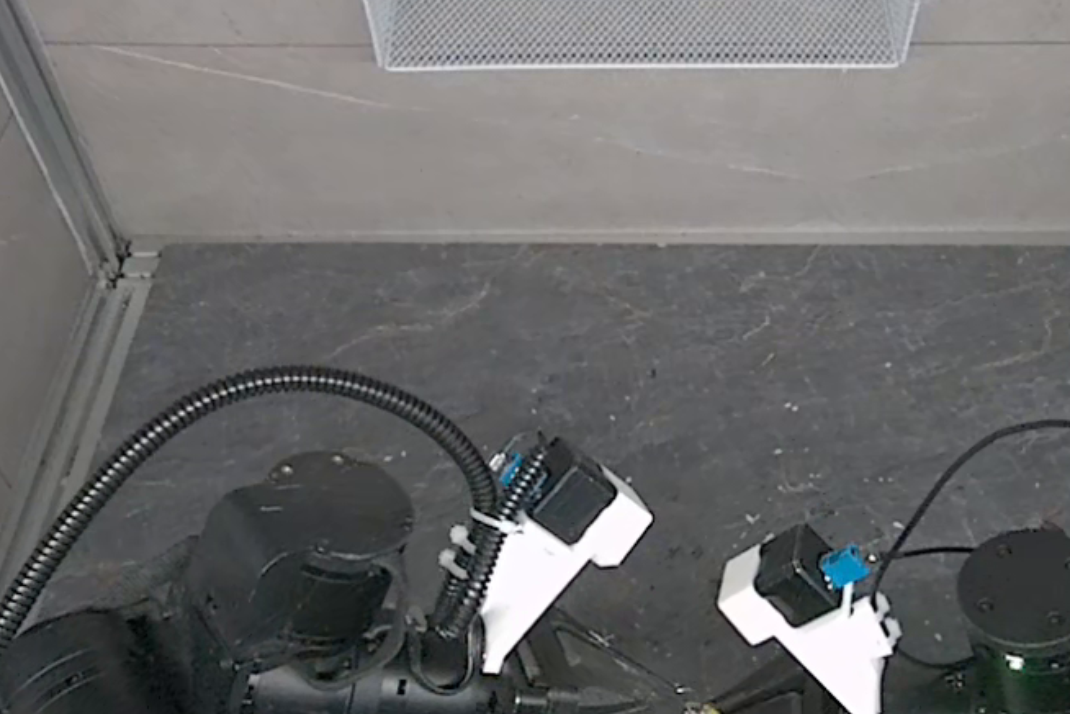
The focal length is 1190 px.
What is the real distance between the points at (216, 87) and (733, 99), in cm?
48.4
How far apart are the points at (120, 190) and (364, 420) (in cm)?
38.5
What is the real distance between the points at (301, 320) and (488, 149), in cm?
24.9
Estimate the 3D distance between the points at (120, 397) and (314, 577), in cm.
78.8
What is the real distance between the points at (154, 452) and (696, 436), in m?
0.71
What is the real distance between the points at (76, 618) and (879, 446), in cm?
76.2
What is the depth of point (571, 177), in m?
1.20
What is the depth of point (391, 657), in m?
0.47
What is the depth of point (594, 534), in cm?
48.5
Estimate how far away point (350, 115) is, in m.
1.14
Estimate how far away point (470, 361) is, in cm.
113.8
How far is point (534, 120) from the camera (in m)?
1.16
